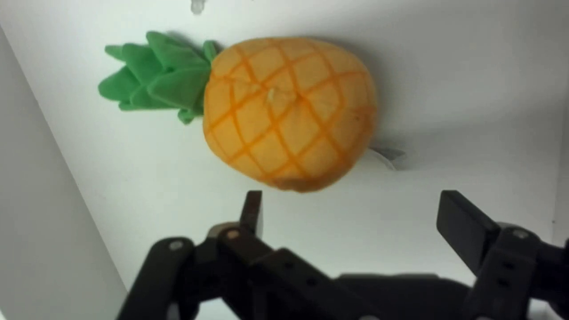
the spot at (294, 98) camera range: 16.0 centimetres
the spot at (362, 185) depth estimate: 24.2 centimetres
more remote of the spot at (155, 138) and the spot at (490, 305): the spot at (155, 138)
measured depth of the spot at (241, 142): 16.9 centimetres
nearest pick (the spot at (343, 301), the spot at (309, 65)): the spot at (343, 301)
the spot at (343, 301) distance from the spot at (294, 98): 10.5 centimetres
